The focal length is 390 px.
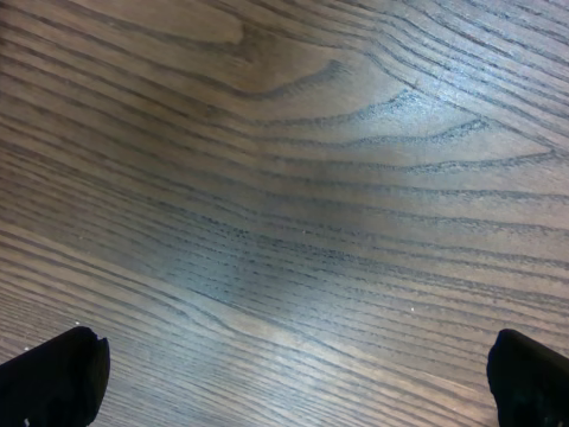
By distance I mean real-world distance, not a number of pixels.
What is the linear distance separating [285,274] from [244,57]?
0.318 feet

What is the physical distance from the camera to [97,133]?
0.549 feet

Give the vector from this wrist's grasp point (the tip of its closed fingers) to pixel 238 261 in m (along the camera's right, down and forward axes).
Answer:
(-0.021, -0.011, 0.087)

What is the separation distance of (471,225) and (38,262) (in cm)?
20.7

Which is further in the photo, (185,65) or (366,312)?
(366,312)

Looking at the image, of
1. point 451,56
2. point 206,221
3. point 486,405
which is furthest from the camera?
point 486,405

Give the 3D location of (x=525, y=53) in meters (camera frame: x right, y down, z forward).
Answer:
(0.091, -0.060, 0.144)

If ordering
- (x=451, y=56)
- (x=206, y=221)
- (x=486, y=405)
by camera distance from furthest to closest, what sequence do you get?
(x=486, y=405) → (x=206, y=221) → (x=451, y=56)

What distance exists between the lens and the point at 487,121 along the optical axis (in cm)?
15.3

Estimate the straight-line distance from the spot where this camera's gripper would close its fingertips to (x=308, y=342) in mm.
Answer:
105

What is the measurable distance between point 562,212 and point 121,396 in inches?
9.50

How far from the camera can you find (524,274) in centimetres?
17.3

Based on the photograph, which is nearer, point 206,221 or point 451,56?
point 451,56

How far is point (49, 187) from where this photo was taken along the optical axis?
17.7cm

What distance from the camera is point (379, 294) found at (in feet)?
0.599

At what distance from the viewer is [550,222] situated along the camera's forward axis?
164 millimetres

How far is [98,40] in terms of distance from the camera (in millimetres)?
155

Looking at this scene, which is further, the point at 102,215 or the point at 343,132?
the point at 102,215

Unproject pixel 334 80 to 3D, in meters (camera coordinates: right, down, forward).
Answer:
(0.020, -0.053, 0.153)

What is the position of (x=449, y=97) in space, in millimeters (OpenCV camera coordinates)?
(65, -46, 152)

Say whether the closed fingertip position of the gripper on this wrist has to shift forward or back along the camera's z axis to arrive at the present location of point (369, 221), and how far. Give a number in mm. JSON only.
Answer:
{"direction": "forward", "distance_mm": 76}

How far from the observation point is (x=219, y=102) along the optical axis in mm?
159

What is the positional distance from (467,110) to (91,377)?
156 millimetres

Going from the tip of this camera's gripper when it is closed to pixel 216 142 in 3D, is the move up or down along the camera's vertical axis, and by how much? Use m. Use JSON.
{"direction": "up", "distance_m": 0.064}

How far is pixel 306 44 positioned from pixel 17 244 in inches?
6.58

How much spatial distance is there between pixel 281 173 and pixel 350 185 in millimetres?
30

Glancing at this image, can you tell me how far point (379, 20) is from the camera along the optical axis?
14.5cm
